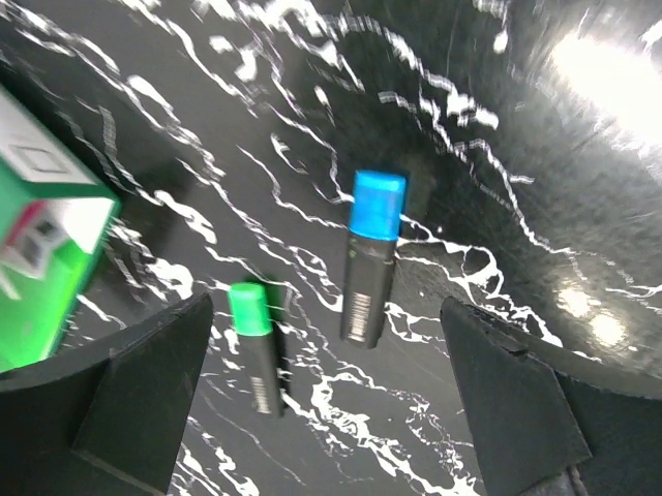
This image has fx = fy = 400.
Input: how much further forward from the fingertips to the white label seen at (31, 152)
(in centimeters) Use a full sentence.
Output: The remaining forward travel before the fingers are even with the white label seen at (31, 152) is 13.1 cm.
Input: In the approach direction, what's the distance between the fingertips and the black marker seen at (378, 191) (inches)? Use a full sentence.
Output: The approach-axis offset between the TCP and the black marker seen at (378, 191) is 3.0 in.
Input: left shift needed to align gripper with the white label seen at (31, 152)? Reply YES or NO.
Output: YES
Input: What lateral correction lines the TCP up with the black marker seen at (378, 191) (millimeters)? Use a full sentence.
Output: To line the gripper up with the black marker seen at (378, 191), it needs to move 25 mm to the right.
